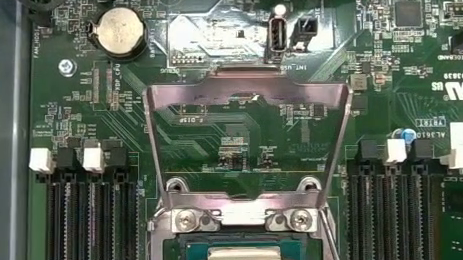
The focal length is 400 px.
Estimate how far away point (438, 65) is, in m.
0.168
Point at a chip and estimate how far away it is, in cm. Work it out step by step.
Location: (407, 8)
Edge pixels: (394, 13), (421, 13)
Apparent span = 421 − 394 = 27 px
Physical span ≈ 1.2 cm
Distance from the camera = focal length × physical span / apparent span = 400 × 1.2 / 27 = 17.8 cm
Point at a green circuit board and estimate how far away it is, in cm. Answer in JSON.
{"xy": [387, 40], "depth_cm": 16.9}
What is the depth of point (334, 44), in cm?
16.9
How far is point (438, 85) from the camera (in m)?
0.167
